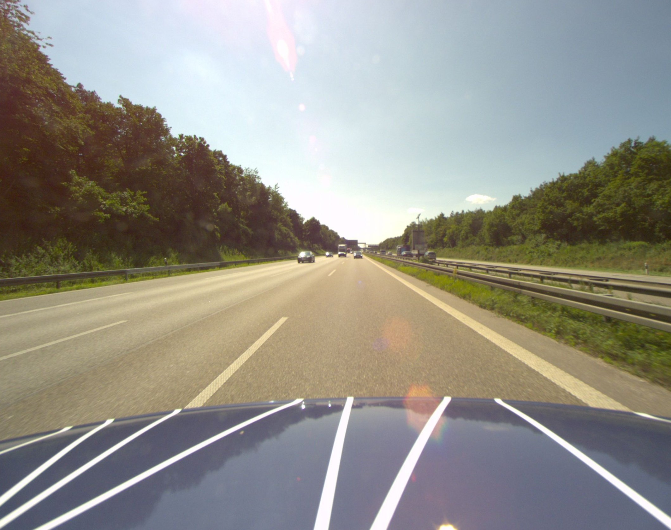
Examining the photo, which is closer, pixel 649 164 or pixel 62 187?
pixel 62 187

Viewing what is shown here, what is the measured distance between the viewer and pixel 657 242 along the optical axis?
1074 inches

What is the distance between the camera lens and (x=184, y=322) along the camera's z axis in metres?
7.36

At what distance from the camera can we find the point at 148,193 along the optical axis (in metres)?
30.3

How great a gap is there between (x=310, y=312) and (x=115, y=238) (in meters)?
25.2

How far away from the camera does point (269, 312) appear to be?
817 centimetres

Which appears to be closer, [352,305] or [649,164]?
[352,305]

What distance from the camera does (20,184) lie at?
20.0 metres

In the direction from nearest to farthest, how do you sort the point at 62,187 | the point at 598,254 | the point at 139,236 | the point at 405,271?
the point at 405,271, the point at 62,187, the point at 139,236, the point at 598,254

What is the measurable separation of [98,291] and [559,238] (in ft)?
174

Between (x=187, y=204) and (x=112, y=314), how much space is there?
34.5 m

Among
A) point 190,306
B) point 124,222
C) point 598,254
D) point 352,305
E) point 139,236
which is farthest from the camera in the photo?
point 598,254

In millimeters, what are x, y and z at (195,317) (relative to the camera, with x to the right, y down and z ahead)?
(-3724, 1391, 7980)

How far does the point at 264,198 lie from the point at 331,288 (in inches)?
2210

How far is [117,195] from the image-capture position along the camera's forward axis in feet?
83.3

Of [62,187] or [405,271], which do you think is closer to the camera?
[405,271]

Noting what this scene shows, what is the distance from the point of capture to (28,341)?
6207 millimetres

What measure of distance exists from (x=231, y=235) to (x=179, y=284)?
36.5 m

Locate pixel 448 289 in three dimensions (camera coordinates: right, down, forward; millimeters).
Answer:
(3976, 858, 9870)

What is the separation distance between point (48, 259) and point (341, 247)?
205 feet

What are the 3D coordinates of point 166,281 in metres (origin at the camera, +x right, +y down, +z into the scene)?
(-10.33, 1.02, 18.33)

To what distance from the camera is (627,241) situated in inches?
1235

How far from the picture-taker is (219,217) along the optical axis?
45.7 meters
